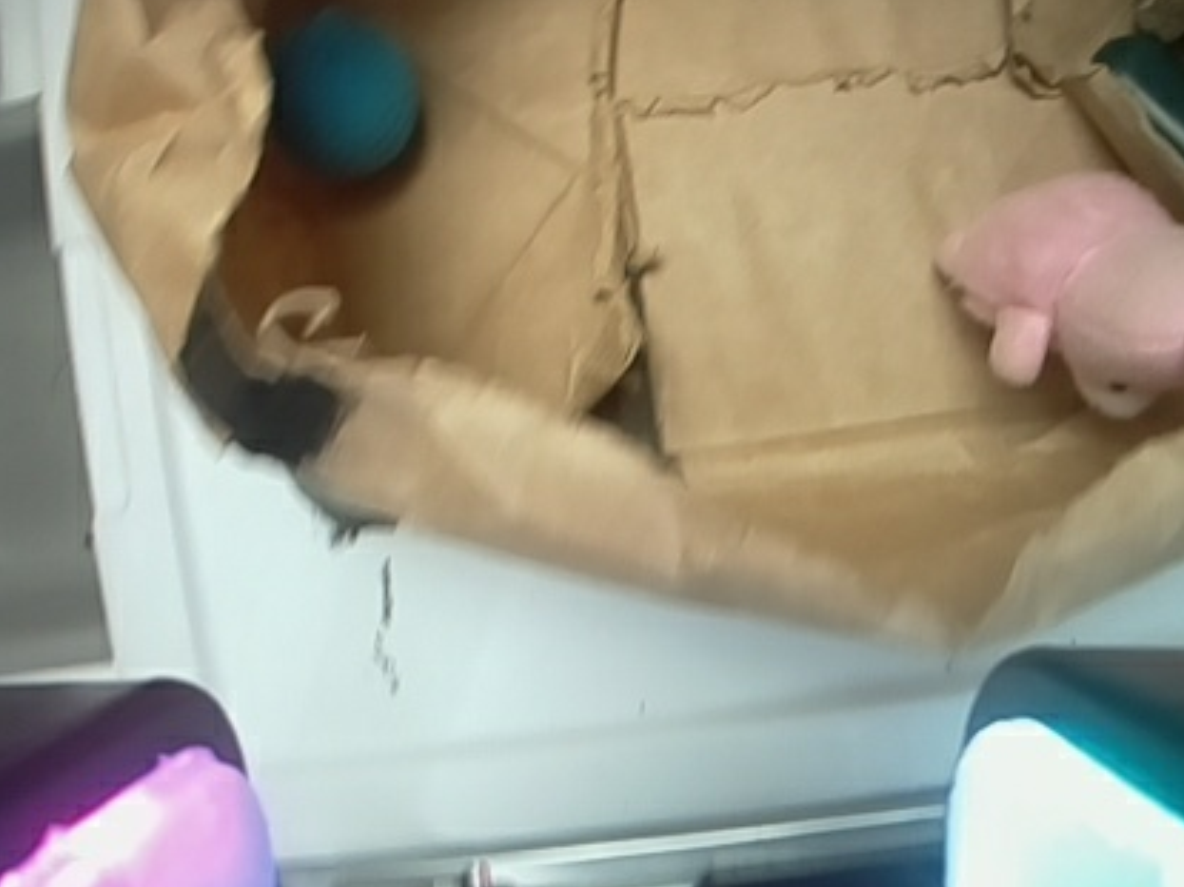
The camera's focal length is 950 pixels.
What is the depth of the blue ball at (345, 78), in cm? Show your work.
Physical size: about 4.2 cm
Edges: (345, 15), (345, 178)
Apparent size = 178 - 15 = 163 px
Distance from the camera = focal length * physical size / apparent size = 950 * 4.2 / 163 = 24.5 cm
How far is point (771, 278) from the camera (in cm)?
24.2
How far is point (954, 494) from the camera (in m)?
0.227
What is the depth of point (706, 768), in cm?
24.7
